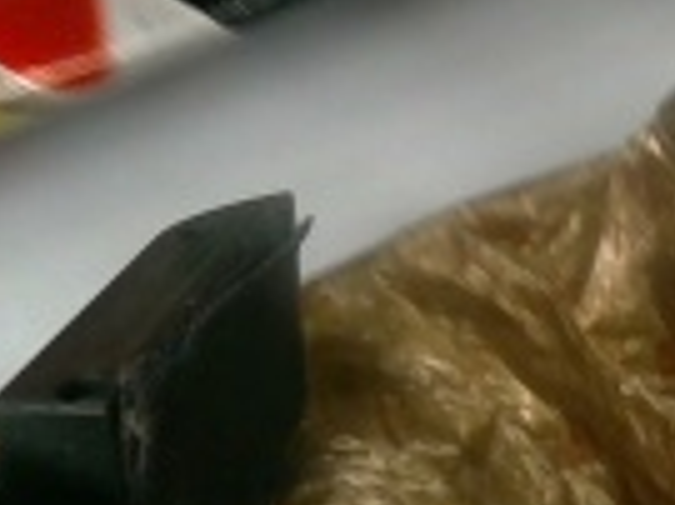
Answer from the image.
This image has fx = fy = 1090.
At what distance from the camera does pixel (412, 467) appear? Report lengths in centimeters. Format: JSON
Answer: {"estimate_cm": 10.2}
At what distance from the camera does pixel (312, 497) appear? Report lengths in centimeters. Format: JSON
Answer: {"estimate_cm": 9.6}
At what distance from the camera does pixel (672, 352) appear? Report lengths in centimeters. Format: JSON
Answer: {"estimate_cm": 10.2}
At what distance from the camera does pixel (577, 337) appear? Report lengths in centimeters. Format: JSON
Answer: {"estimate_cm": 10.5}
At what distance from the camera does pixel (27, 272) appear? Report lengths in centimeters. Format: JSON
Answer: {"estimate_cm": 14.8}
At what distance from the camera does pixel (527, 327) appear? Report lengths in centimeters. Format: JSON
Answer: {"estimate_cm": 10.6}
distance camera pixel (522, 137)
Report lengths in centimeters. Format: JSON
Answer: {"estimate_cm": 13.6}
